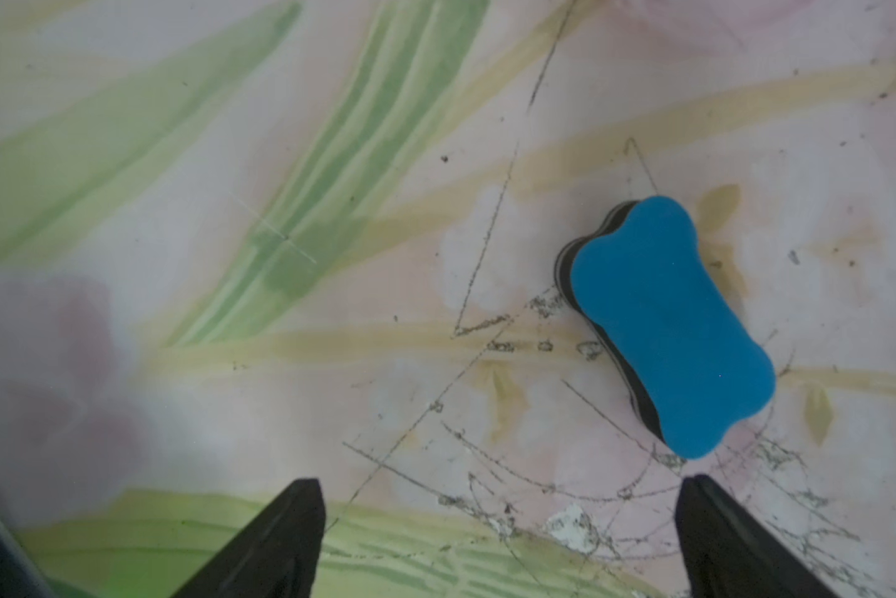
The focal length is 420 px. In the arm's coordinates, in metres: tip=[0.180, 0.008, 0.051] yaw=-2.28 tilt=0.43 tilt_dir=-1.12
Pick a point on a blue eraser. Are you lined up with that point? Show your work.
Blue eraser: at (631, 276)
Going straight down, the gripper lands at: (478, 423)
Gap right in the image ≈ 0.040 m
Gap up in the image ≈ 0.045 m
Image right, in the arm's axes = (cos(yaw), sin(yaw)) = (cos(-2.28), sin(-2.28)) = (-0.651, -0.759)
Image up, in the arm's axes = (-sin(yaw), cos(yaw)) = (0.759, -0.651)
Move = gap right × image right + gap up × image up = 0.040 × (-0.651, -0.759) + 0.045 × (0.759, -0.651) = (0.008, -0.060) m
Goal = tip + move = (0.180, 0.008) + (0.008, -0.060) = (0.188, -0.052) m
Length of the move = √(0.008² + (-0.060)²) = 0.061 m
Lined up (within 0.02 m)? 0.061 ≥ 0.02, so no
